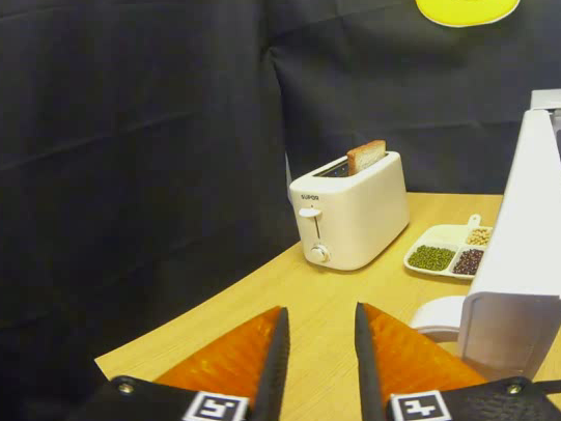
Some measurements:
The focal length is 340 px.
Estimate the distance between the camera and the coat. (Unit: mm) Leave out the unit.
Not visible.
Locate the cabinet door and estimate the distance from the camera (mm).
No cabinet door visible.
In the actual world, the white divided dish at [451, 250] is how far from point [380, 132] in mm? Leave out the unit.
466
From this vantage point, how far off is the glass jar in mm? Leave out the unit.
Not visible.
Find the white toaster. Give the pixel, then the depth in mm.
[347, 212], 467 millimeters
